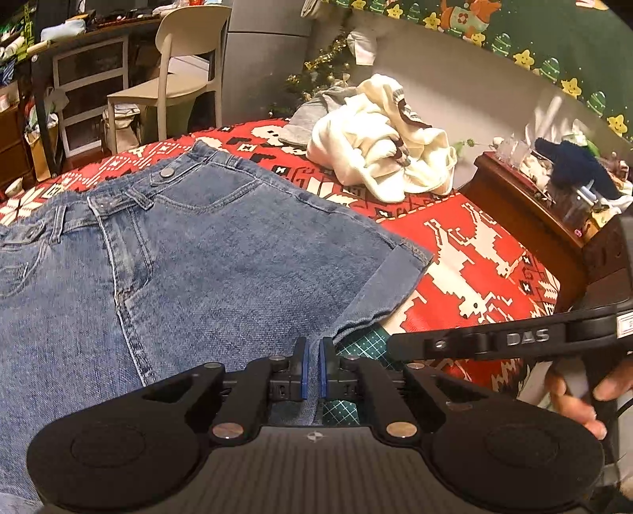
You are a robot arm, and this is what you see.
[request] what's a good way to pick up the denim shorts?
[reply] pinch a fold of the fabric, like the hem or waistband, and lift slowly so they don't snag the cloth below.
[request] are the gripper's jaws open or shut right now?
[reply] they're nearly closed, with just a narrow gap between the tips.
[request] How much distance separates the camera from the spot at (217, 268)?
[reply] 23.1 centimeters
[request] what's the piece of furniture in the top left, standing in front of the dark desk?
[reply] a beige chair
[request] what is distance between the wooden side table @ (514, 190) and the crumpled white garment @ (380, 150)
[reply] 54.9 centimeters
